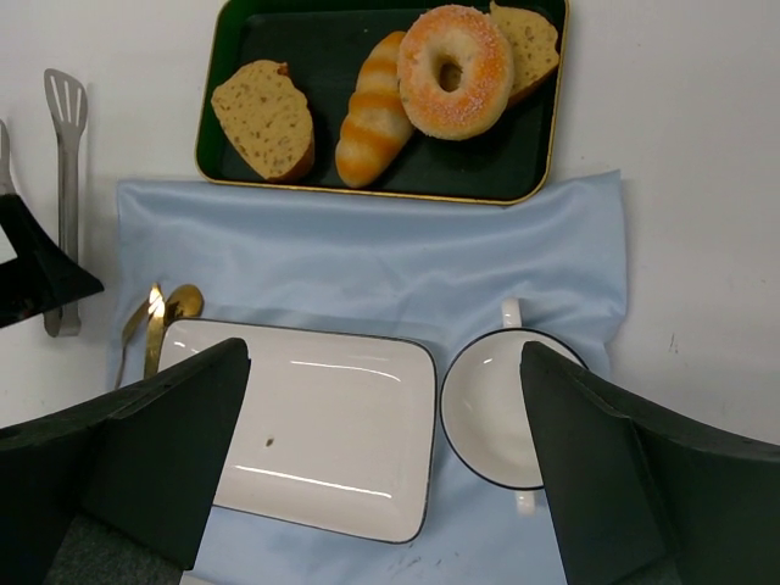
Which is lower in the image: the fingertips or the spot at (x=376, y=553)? the spot at (x=376, y=553)
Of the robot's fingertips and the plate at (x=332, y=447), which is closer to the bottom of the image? the plate at (x=332, y=447)
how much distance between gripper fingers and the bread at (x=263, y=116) 33.6 cm
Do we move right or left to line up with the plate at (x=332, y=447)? left
